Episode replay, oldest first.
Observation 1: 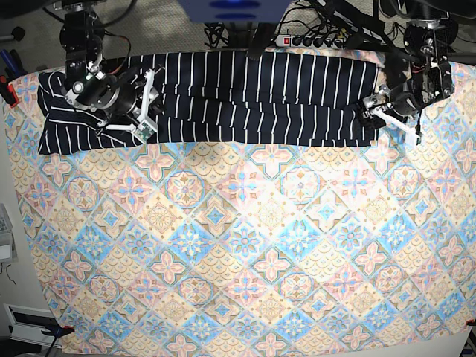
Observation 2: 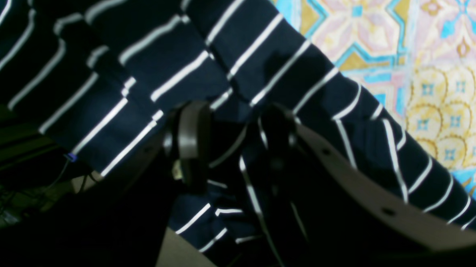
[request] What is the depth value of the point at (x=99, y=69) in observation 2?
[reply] About 5.9 inches.
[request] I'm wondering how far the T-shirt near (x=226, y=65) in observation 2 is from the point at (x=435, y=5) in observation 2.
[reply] That's roughly 6.3 inches.
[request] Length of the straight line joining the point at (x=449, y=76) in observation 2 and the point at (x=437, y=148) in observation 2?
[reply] approx 2.3 inches
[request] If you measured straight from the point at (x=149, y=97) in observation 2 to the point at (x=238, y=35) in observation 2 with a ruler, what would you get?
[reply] Around 3.0 inches.
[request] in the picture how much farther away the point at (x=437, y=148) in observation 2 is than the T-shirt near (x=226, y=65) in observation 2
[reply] It's 1.4 inches farther away.
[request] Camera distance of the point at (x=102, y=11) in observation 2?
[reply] Around 5.2 inches.
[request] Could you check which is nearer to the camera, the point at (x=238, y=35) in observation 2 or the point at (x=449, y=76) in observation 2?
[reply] I'd say the point at (x=238, y=35) in observation 2.
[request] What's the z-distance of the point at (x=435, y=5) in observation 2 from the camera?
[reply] Roughly 6.2 inches.
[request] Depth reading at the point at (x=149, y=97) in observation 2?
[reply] It's about 6.0 inches away.
